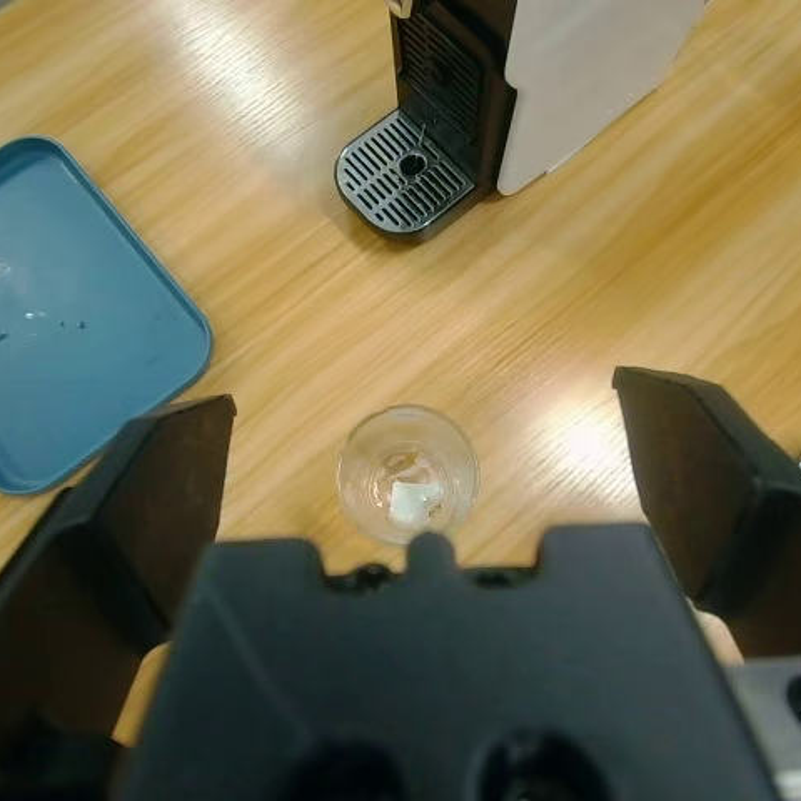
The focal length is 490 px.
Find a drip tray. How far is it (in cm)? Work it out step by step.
Position in the image: (397, 179)
Edge pixels: (357, 136), (436, 220)
Span in pixels = sqrt((436 - 357)**2 + (220 - 136)**2) = 115 px
Physical span ~ 8.3 cm
Depth = focal length * physical span / span in pixels = 490 * 8.3 / 115 = 35.4 cm
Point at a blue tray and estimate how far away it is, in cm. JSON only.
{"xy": [40, 326], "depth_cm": 34.2}
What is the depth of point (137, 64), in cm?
38.7
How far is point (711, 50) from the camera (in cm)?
40.4
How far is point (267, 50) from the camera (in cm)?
39.2
